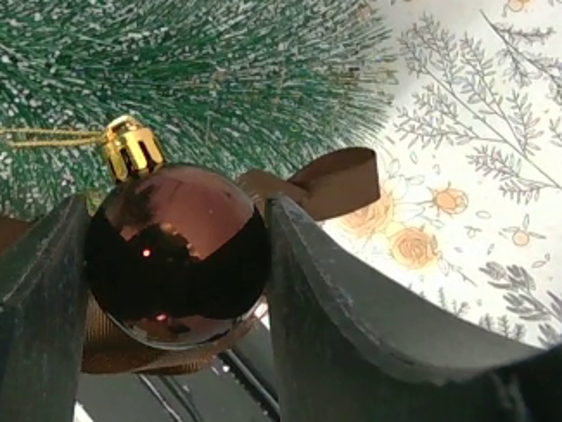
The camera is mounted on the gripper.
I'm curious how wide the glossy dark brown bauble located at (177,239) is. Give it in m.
0.036 m
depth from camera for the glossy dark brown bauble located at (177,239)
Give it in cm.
13.0 cm
